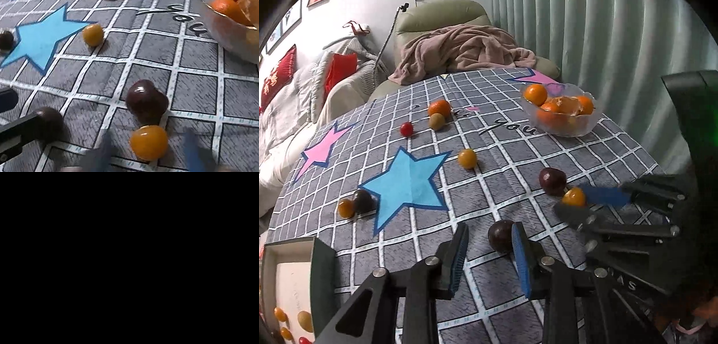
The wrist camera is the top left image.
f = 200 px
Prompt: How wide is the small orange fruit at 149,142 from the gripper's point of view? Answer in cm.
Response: 2.3

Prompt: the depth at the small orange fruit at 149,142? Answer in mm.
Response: 110

